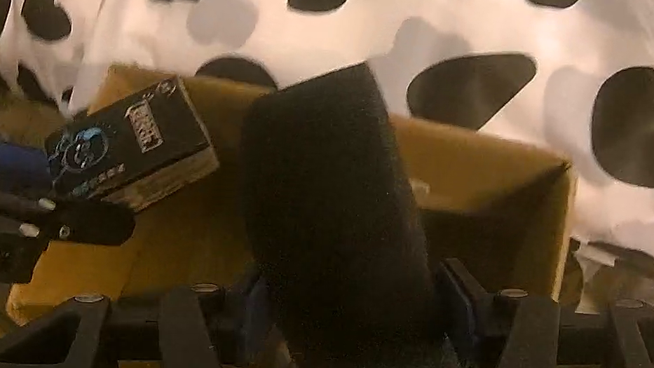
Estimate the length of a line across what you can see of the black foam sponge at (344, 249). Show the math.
Physical span ≈ 3.7 cm
Edge pixels: (263, 275), (420, 225)
Apparent span = sqrt((420 - 263)^2 + (275 - 225)^2) = 165 px
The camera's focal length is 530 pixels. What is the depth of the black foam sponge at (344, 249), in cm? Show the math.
Distance = focal length * physical span / apparent span = 530 * 3.7 / 165 = 11.9 cm
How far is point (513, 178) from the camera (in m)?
0.226
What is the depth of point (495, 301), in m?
0.100
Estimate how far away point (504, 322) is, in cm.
9.5
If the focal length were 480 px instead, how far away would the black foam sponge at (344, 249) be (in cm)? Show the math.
Distance = focal length * physical span / apparent span = 480 * 3.7 / 165 = 10.8 cm
